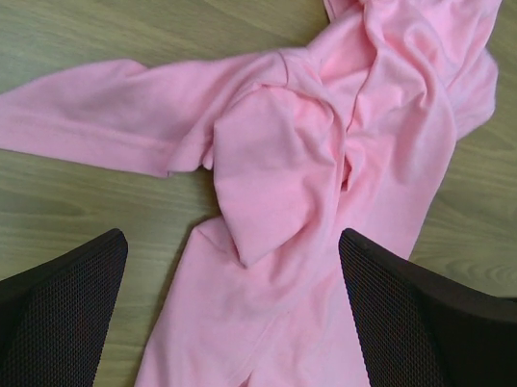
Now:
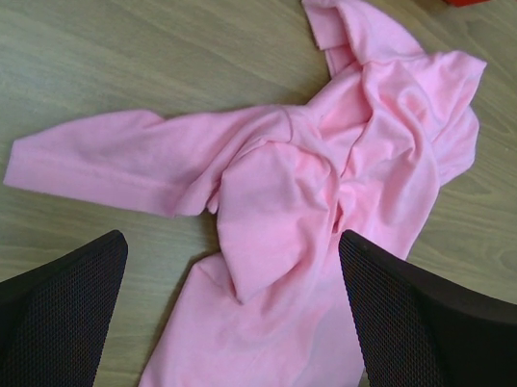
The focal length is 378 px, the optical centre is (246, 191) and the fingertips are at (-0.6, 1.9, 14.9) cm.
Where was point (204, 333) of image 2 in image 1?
[209, 302]
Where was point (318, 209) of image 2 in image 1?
[323, 164]
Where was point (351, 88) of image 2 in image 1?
[353, 29]
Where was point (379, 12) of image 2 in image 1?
out of view
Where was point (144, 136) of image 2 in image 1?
[127, 86]
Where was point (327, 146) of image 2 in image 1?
[329, 92]
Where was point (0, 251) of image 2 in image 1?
out of view
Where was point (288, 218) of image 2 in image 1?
[291, 175]
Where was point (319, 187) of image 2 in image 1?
[322, 137]
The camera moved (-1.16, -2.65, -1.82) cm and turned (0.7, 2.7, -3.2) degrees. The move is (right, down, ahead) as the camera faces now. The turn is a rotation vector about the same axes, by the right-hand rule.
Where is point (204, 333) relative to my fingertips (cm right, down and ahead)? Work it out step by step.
Match in image 1: (209, 302)
Lens distortion: small
With the camera's turn undone = (209, 302) rotated by (-0.7, -2.7, 3.2) degrees = (184, 305)
Disparity in y = 305 − 333 = -28 px
Pixels from centre = 305 − 191 = 114 px
Depth = (focal length × move down − pixels from centre × move ahead) ÷ disparity = (378 × (-2.65) − 114 × (-1.82)) ÷ (-28) = (-1001.7 − (-207.48)) ÷ (-28) = -794.22 ÷ (-28) = 28.4 cm
Right of the camera = (x − centre x) × depth ÷ focal length = (204 − 246) × 28.4 ÷ 378 = -3.2 cm
Down from the camera = (y − centre y) × depth ÷ focal length = (333 − 191) × 28.4 ÷ 378 = 10.7 cm
From the fingertips = (right, down, depth) − fingertips = (-3.2, 10.7, 28.4) − (-0.6, 1.9, 14.9) = (-2.6, 8.8, 13.5) cm
Would the fingertips close on that exact spot? no
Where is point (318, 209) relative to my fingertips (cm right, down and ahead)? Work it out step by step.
Match in image 1: (323, 164)
Lens distortion: small
With the camera's turn undone = (323, 164) rotated by (-0.7, -2.7, 3.2) degrees = (306, 173)
Disparity in y = 173 − 209 = -36 px
Pixels from centre = 173 − 191 = -18 px
Depth = (focal length × move down − pixels from centre × move ahead) ÷ disparity = (378 × (-2.65) − (-18) × (-1.82)) ÷ (-36) = (-1001.7 − 32.76) ÷ (-36) = -1034.46 ÷ (-36) = 28.7 cm
Right of the camera = (x − centre x) × depth ÷ focal length = (318 − 246) × 28.7 ÷ 378 = 5.5 cm
Down from the camera = (y − centre y) × depth ÷ focal length = (209 − 191) × 28.7 ÷ 378 = 1.4 cm
From the fingertips = (right, down, depth) − fingertips = (5.5, 1.4, 28.7) − (-0.6, 1.9, 14.9) = (6.1, -0.5, 13.8) cm
Would the fingertips close on that exact spot? no
